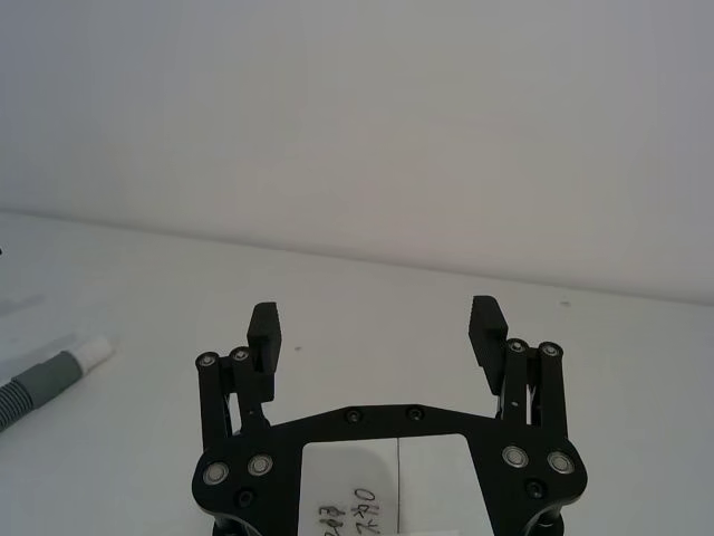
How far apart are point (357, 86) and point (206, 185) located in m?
0.216

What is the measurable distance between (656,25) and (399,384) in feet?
1.208

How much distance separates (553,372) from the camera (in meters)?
0.138

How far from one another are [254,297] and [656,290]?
447 millimetres

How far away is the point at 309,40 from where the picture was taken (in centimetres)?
40.8

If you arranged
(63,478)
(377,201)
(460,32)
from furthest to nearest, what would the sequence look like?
(377,201)
(460,32)
(63,478)

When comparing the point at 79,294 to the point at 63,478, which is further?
the point at 79,294

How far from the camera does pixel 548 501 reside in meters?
0.098

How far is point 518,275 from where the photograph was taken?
0.513m

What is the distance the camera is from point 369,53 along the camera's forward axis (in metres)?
0.406

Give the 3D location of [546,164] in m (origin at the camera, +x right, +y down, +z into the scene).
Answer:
(0.192, -0.104, 0.438)

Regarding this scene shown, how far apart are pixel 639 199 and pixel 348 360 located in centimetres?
33.7

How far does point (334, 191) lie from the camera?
0.488m

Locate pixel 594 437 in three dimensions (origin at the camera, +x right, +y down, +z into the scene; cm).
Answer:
(17.2, 12.1, 31.2)

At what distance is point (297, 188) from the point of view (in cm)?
49.4

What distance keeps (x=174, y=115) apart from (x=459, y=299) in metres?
0.360

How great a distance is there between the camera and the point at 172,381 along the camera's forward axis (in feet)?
1.129

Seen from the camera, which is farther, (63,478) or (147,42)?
(147,42)

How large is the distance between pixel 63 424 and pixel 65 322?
0.119m

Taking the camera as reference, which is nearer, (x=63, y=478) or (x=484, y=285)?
(x=63, y=478)

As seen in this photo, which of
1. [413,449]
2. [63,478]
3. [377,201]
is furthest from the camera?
[377,201]

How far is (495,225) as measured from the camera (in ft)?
1.570

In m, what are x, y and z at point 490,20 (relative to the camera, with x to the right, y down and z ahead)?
(0.119, -0.216, 0.380)
